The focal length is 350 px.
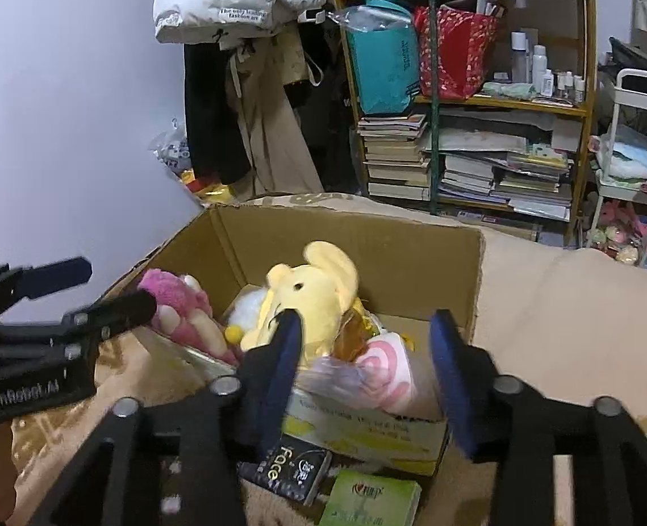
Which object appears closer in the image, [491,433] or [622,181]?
[491,433]

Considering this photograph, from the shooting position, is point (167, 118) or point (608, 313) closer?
point (608, 313)

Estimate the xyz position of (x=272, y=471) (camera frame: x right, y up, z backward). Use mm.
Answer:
(-39, -146, -214)

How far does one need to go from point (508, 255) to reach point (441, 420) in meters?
0.279

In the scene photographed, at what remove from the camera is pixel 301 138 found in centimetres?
103.9

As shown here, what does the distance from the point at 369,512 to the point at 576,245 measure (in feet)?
3.346

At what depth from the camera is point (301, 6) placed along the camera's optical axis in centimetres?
73.3

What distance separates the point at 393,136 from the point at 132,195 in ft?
2.951

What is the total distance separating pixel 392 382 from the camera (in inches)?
7.64

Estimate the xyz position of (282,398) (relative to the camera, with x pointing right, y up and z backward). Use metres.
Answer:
(-0.012, -0.037, -0.089)

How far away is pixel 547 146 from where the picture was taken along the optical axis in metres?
0.810

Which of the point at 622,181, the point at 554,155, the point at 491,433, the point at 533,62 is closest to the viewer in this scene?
the point at 491,433

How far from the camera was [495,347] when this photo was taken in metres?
0.271

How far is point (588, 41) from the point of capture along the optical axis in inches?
20.02

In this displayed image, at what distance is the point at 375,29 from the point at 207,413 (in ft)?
3.001

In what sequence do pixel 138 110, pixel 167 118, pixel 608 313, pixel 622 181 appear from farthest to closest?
pixel 167 118 → pixel 138 110 → pixel 622 181 → pixel 608 313

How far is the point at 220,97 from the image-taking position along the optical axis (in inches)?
35.91

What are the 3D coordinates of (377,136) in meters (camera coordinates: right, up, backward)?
(0.155, 0.372, -0.977)

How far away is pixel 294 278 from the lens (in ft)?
0.786

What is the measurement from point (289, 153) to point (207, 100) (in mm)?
314

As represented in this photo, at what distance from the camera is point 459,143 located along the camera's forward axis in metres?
0.901

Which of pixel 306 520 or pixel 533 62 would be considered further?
pixel 533 62

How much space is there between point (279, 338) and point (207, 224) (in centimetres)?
24.2
